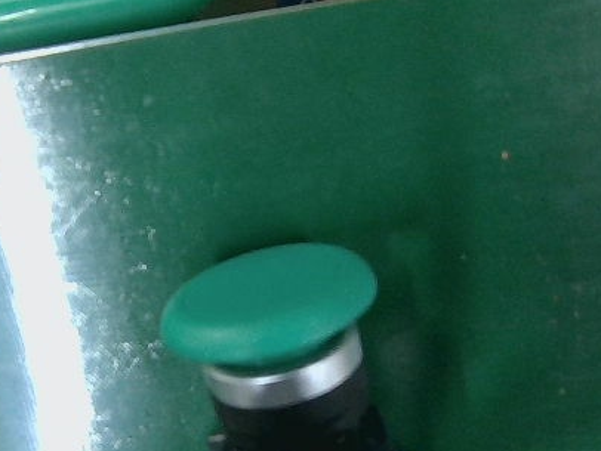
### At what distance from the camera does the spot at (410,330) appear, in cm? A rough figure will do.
14 cm.

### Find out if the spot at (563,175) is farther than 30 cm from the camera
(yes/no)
No.

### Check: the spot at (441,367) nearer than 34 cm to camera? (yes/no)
Yes.

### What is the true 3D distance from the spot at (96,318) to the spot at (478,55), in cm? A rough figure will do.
9 cm.

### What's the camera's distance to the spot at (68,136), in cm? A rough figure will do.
13 cm.

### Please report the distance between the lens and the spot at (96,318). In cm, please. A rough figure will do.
14 cm.

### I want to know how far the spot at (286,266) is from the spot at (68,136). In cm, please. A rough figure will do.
5 cm.

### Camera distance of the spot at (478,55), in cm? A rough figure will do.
13 cm.

